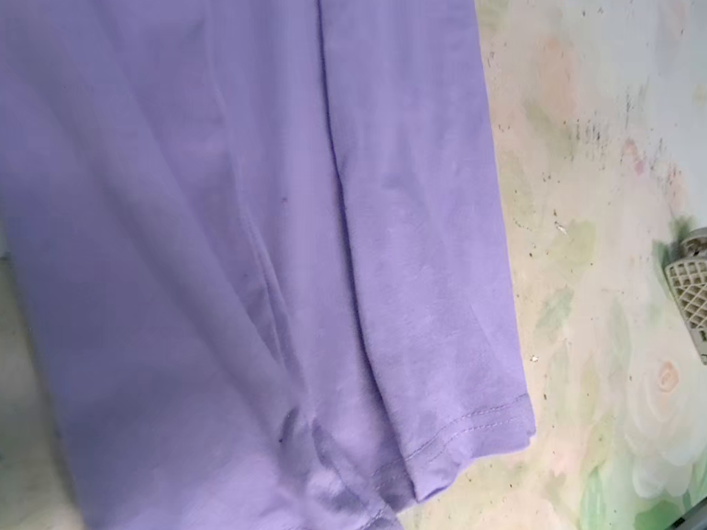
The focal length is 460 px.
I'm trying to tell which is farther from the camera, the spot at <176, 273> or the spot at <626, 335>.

spot at <626, 335>

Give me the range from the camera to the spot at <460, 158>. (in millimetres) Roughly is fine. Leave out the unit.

239

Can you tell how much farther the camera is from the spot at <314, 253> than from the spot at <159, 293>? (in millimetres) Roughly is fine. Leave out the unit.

28

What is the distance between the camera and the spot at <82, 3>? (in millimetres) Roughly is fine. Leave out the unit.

166

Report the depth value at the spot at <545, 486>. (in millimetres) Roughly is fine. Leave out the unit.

258

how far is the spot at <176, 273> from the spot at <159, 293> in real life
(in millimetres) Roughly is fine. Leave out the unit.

8

